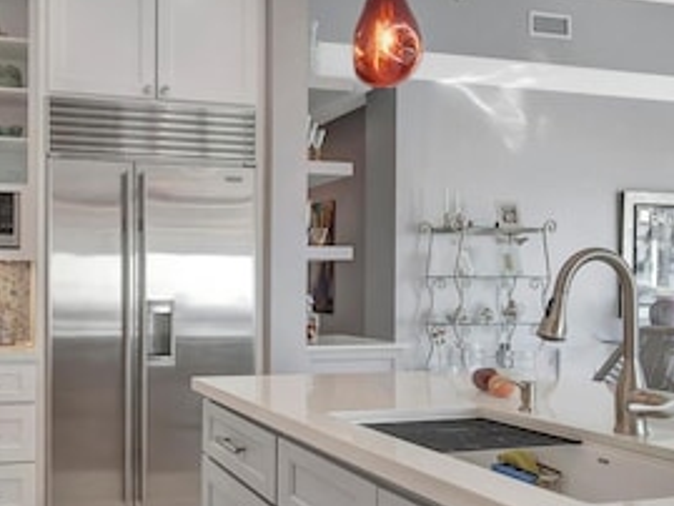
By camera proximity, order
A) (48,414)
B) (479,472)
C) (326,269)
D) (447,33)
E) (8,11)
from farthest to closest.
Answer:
(326,269) → (447,33) → (8,11) → (48,414) → (479,472)

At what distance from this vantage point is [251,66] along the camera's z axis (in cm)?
367

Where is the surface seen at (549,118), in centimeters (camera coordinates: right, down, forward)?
(157, -105, 637)

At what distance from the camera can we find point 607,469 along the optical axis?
152 cm

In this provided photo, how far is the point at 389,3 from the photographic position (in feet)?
7.86

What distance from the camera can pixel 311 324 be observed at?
422 cm

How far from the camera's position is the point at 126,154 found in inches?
131

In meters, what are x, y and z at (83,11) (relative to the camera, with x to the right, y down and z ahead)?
(-1.21, -1.16, 3.28)

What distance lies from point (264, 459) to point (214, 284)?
1807mm

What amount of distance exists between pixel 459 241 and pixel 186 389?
9.76 ft

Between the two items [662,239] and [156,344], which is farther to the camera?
[662,239]

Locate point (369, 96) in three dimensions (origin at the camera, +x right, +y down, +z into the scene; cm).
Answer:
(17, -118, 572)

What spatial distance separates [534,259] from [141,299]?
148 inches

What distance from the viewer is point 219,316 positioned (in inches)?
137

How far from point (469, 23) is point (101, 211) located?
2870 mm

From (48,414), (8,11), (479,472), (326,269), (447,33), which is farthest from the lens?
(326,269)

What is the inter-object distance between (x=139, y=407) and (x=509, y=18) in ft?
11.6

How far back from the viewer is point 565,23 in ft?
17.6

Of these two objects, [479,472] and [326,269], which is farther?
[326,269]

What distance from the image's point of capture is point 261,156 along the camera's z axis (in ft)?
12.1

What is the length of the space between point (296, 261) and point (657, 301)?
401cm

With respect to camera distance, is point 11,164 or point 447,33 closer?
point 11,164

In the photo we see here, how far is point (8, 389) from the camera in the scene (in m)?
2.99
